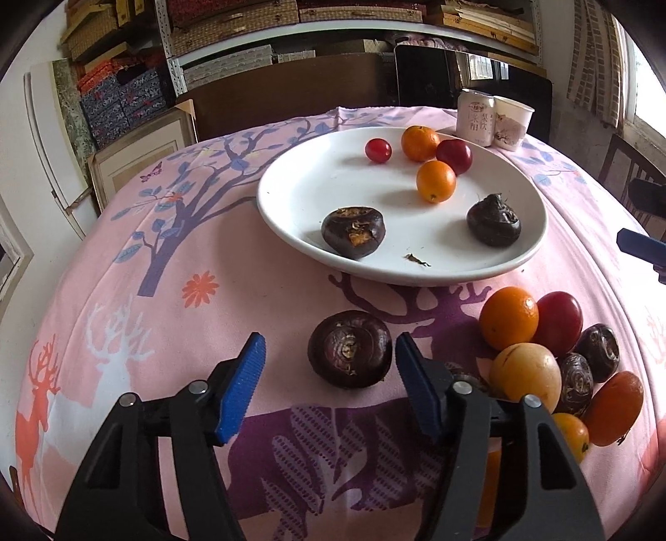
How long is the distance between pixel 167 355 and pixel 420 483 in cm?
16.5

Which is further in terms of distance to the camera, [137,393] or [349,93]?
[349,93]

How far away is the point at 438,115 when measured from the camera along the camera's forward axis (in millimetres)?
427

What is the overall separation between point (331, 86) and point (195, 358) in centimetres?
107.5

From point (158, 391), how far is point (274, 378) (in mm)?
80

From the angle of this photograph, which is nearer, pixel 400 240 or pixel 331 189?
pixel 400 240

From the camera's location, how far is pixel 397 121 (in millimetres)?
397

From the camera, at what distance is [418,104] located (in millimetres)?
845

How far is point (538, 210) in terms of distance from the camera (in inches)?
5.98

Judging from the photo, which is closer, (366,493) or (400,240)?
(366,493)

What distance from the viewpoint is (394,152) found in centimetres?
27.6

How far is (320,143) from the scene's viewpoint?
0.266m

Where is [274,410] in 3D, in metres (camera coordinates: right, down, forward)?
(-0.028, 0.070, 0.115)

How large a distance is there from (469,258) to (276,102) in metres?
1.029

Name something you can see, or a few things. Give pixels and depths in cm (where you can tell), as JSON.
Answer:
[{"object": "dark water chestnut", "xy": [350, 350]}, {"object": "pink tablecloth", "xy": [175, 291], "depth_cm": 17.5}, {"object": "white plate", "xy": [291, 200], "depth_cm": 21.4}]

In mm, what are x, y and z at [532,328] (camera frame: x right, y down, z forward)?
(106, 28, 101)

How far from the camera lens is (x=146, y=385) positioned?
0.124 m

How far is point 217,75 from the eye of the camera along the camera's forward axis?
30.05 inches
